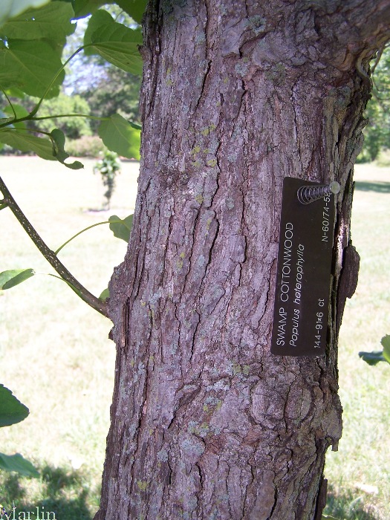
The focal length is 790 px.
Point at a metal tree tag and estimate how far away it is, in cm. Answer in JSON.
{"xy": [304, 269], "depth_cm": 54.3}
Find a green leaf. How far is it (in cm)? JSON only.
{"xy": [114, 42], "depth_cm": 65.2}
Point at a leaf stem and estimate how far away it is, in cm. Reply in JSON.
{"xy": [79, 233], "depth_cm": 68.9}
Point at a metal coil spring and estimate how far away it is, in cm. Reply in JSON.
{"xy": [316, 192], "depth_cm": 53.1}
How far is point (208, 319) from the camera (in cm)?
54.0
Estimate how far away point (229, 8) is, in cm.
52.6
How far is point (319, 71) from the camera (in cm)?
52.2
